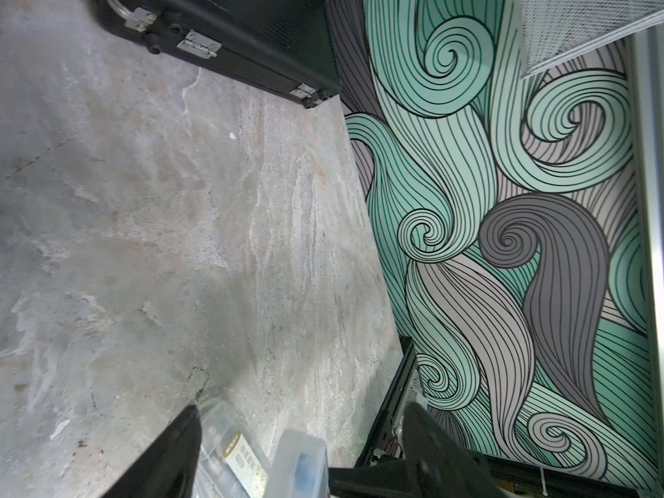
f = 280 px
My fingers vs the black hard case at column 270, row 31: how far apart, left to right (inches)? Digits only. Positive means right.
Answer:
-1.3
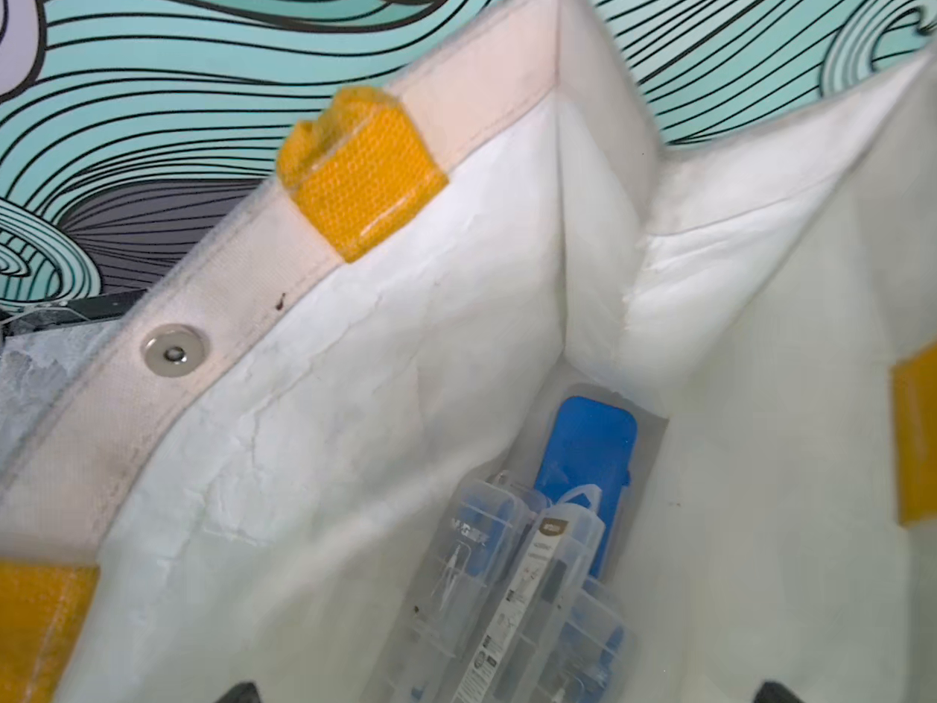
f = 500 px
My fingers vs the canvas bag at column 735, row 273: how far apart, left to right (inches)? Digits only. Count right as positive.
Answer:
3.0
